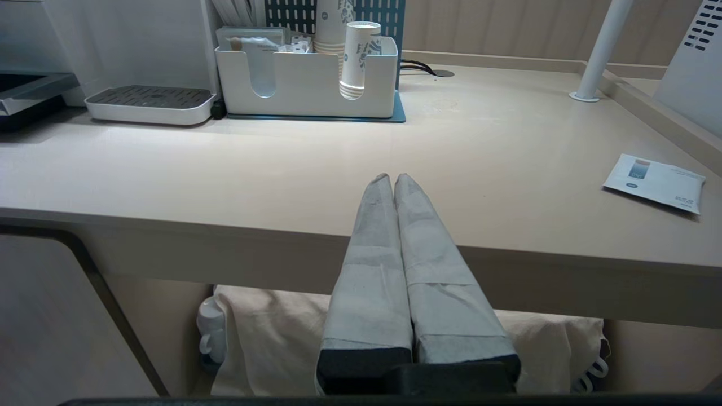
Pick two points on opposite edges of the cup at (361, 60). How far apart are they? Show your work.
Actual size ≈ 9.6 cm
Edge pixels: (359, 86), (365, 21)
Size in pixels = √((365 − 359)² + (86 − 21)²) = 65 px
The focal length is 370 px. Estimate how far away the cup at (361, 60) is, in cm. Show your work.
Depth = focal length × actual size / size in pixels = 370 × 9.6 / 65 = 54.6 cm
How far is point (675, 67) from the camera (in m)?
0.64
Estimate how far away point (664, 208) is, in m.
0.43
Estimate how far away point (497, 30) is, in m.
0.89
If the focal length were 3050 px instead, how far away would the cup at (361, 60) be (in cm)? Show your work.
Depth = focal length × actual size / size in pixels = 3050 × 9.6 / 65 = 450.5 cm
